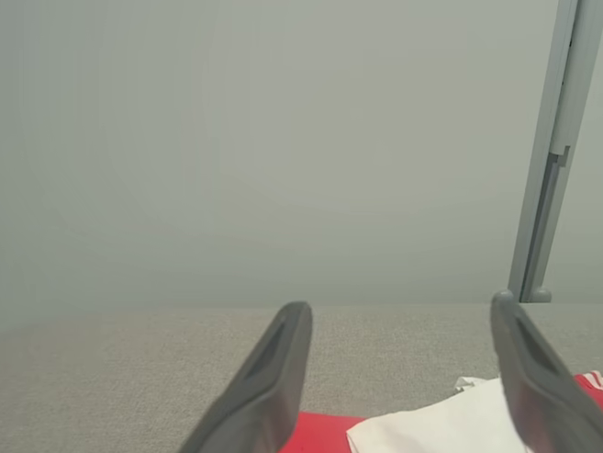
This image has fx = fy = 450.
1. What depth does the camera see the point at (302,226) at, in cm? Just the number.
76.0
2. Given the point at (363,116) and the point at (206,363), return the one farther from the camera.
point at (363,116)
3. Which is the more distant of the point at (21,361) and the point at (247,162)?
point at (247,162)
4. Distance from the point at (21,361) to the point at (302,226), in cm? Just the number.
41.5
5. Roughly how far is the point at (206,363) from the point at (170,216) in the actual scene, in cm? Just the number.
39.9
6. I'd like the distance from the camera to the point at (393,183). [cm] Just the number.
72.3
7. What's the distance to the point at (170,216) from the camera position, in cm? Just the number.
76.9
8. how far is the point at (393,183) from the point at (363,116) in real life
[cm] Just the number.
11.1
